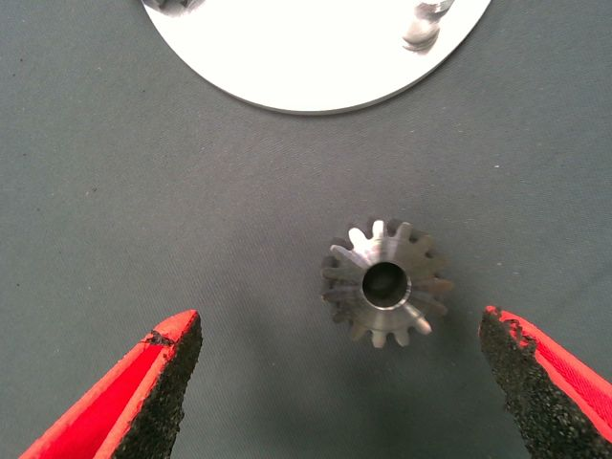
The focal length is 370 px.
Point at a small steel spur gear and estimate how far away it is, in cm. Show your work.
Location: (385, 282)
Edge pixels: (355, 227), (411, 327)
Size in the image = sqrt((411 - 355)**2 + (327 - 227)**2) = 115 px
True size ~ 3.7 cm
Depth = focal length * true size / size in the image = 370 * 3.7 / 115 = 11.9 cm
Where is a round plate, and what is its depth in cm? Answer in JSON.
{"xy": [313, 56], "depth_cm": 13.5}
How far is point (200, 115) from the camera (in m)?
0.145
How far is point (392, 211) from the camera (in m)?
0.142
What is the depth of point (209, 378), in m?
0.152
